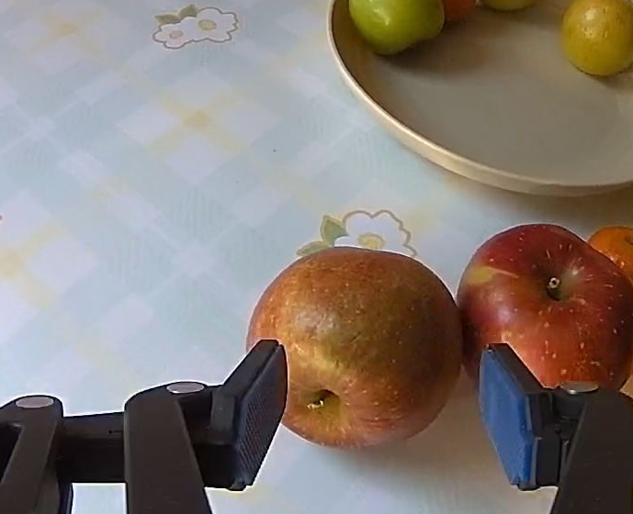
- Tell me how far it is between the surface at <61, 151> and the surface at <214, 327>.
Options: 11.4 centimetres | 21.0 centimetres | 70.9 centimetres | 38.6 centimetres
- 11.4 centimetres
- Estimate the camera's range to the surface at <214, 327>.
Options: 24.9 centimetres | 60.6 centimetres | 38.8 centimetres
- 24.9 centimetres
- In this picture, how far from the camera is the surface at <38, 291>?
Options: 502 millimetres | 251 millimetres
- 251 millimetres
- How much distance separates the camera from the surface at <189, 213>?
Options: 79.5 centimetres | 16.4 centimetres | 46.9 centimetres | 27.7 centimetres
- 27.7 centimetres
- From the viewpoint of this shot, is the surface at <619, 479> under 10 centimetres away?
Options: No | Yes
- Yes
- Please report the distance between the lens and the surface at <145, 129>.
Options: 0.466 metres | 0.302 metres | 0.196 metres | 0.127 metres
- 0.302 metres
